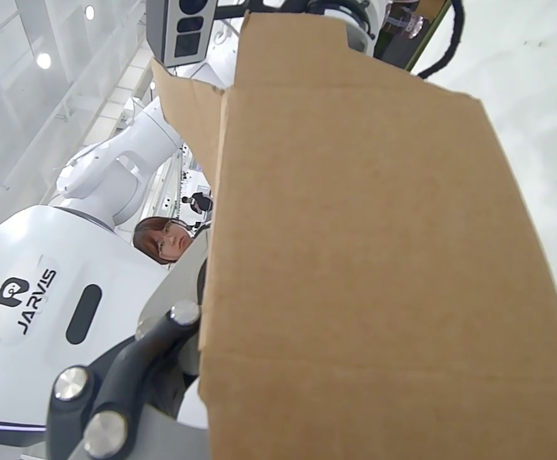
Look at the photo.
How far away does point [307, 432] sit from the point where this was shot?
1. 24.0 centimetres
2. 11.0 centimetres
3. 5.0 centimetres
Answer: 3
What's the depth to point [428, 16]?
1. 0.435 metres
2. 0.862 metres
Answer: 2
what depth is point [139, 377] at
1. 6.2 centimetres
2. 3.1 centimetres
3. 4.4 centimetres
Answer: 1
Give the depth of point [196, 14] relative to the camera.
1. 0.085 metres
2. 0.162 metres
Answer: 2
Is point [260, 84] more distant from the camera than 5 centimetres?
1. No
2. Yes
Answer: 2
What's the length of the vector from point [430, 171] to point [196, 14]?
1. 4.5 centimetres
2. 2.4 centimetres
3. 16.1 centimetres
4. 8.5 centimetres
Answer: 3
